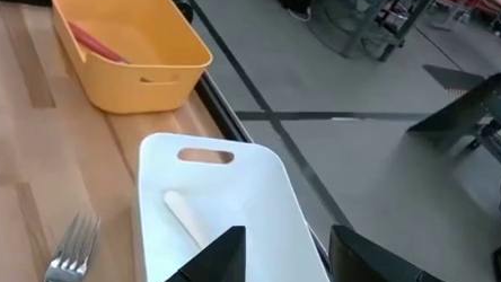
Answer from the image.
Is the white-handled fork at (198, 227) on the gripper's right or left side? I'd say left.
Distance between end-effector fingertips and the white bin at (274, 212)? Around 25.3cm, I'd say.
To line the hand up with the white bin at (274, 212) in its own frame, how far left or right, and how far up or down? It's 0.2cm to the right and 10.0cm down in the gripper's frame.
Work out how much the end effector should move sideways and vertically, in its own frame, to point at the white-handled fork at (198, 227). You'd move 7.3cm to the left and 11.4cm down.
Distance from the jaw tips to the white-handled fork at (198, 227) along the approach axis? Still 22.6cm.
